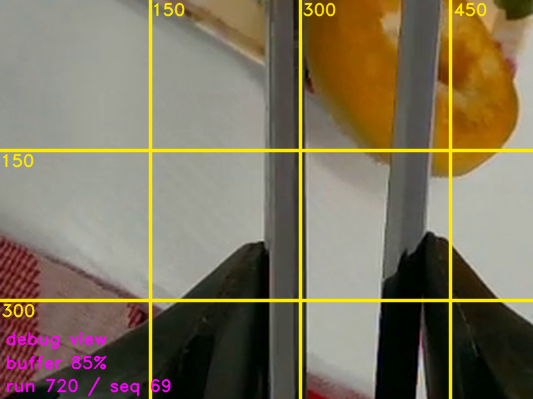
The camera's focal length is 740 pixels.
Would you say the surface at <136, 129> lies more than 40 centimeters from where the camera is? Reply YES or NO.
NO
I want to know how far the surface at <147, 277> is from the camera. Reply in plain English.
The distance from the camera to the surface at <147, 277> is 26.3 centimeters.
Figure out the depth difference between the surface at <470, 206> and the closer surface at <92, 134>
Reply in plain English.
The distance from the camera to the surface at <470, 206> minus the distance to the surface at <92, 134> comes out to 8.5 centimeters.
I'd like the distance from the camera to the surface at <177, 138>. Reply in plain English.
The depth of the surface at <177, 138> is 26.6 centimeters.
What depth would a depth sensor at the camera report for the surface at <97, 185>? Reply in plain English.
The estimated depth of the surface at <97, 185> from the camera is 25.3 centimeters.
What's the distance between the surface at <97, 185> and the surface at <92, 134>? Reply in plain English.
A string stretched from the surface at <97, 185> to the surface at <92, 134> would measure 1.7 centimeters.
